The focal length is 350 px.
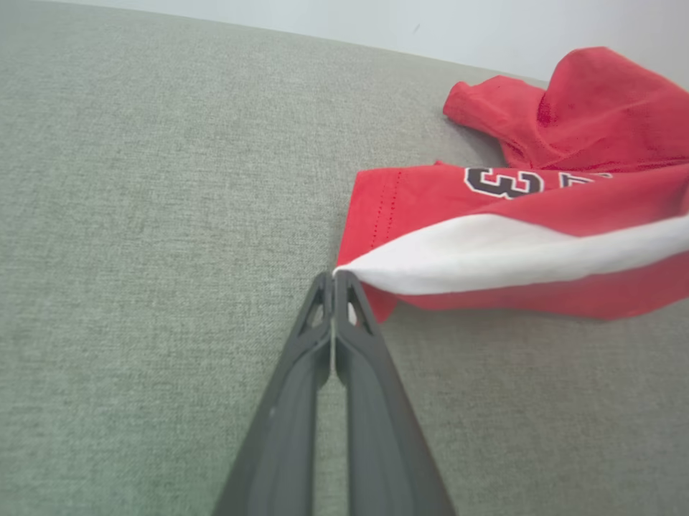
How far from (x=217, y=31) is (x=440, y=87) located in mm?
211

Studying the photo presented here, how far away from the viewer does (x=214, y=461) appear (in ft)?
0.360

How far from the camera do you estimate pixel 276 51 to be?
1.010 feet

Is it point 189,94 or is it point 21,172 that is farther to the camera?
point 189,94

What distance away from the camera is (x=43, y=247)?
136 mm

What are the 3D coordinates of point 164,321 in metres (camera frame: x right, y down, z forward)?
(-0.070, 0.025, 0.131)

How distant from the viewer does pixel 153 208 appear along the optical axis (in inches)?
6.25

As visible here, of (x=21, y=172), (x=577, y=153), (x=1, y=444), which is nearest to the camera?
(x=1, y=444)

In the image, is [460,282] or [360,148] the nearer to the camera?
[460,282]

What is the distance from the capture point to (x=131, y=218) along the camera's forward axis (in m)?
0.153

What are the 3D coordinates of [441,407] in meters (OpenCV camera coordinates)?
(0.039, 0.060, 0.137)

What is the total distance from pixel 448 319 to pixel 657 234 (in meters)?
0.081

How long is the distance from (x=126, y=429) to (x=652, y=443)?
216mm

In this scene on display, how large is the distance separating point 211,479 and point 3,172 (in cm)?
16.9

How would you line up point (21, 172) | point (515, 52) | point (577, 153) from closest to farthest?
point (21, 172)
point (577, 153)
point (515, 52)

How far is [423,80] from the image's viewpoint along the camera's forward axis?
331mm

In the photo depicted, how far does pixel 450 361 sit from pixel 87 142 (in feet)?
0.685

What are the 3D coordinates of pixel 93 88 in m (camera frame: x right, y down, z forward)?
(-0.153, -0.104, 0.205)

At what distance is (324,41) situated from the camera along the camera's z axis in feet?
1.174

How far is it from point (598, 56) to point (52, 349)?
0.334m

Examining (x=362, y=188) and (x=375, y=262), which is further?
(x=362, y=188)

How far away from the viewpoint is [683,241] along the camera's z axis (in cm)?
12.2

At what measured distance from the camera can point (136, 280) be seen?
0.137 meters
